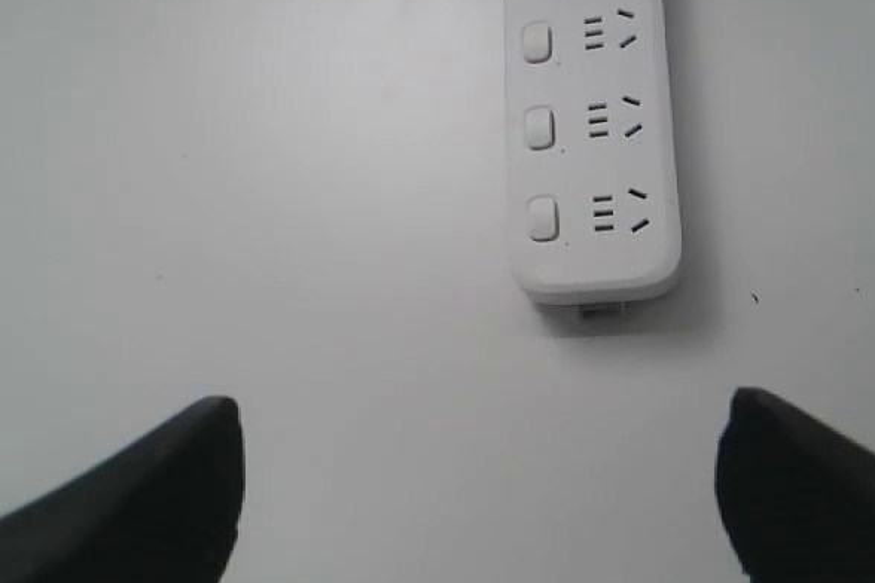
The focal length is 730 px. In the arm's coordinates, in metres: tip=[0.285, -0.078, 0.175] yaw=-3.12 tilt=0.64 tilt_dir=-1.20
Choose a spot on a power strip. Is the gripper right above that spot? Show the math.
Power strip: at (593, 179)
Where the gripper would land: (592, 462)
Offset right in the image: about 0.006 m
Offset up in the image: about 0.115 m
Image right, in the arm's axes = (cos(yaw), sin(yaw)) = (cos(-3.12), sin(-3.12)) = (-1.000, -0.022)
Image up, in the arm's axes = (-sin(yaw), cos(yaw)) = (0.022, -1.000)
Move = offset right * image right + offset up * image up = 0.006 * (-1.000, -0.022) + 0.115 * (0.022, -1.000) = (-0.003, -0.115) m
Goal = tip + move = (0.285, -0.078) + (-0.003, -0.115) = (0.282, -0.193) m
Distance to move = sqrt((-0.003)^2 + (-0.115)^2) = 0.115 m
Lined up (within 0.02 m)? 0.115 >= 0.02, so no
